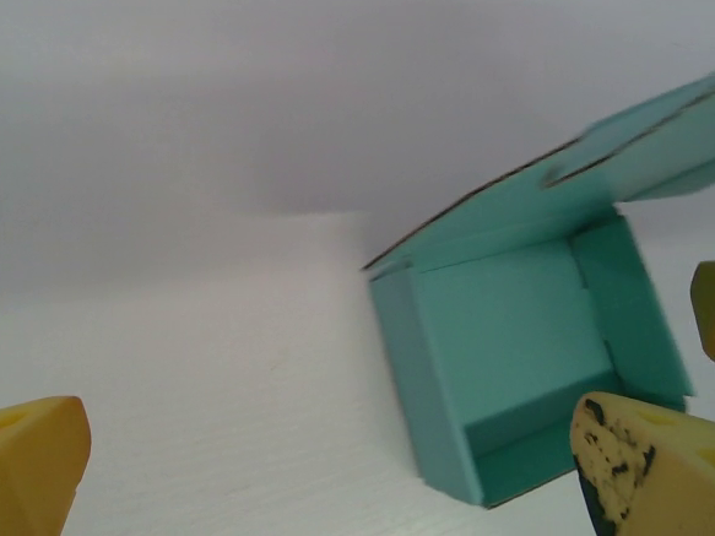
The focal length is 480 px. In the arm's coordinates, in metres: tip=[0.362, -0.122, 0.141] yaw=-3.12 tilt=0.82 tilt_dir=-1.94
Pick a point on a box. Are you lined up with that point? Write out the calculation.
Box: at (516, 306)
Spot straight below the gripper: (221, 397)
Error right in the image: about 0.165 m
Error up in the image: about 0.048 m
Image right, in the arm's axes = (cos(yaw), sin(yaw)) = (cos(-3.12), sin(-3.12)) = (-1.000, -0.022)
Image up, in the arm's axes = (-sin(yaw), cos(yaw)) = (0.022, -1.000)
Move = error right * image right + error up * image up = 0.165 * (-1.000, -0.022) + 0.048 * (0.022, -1.000) = (-0.164, -0.052) m
Goal = tip + move = (0.362, -0.122) + (-0.164, -0.052) = (0.198, -0.174) m
Length of the move = sqrt((-0.164)^2 + (-0.052)^2) = 0.172 m
Lined up (within 0.02 m)? 0.172 >= 0.02, so no
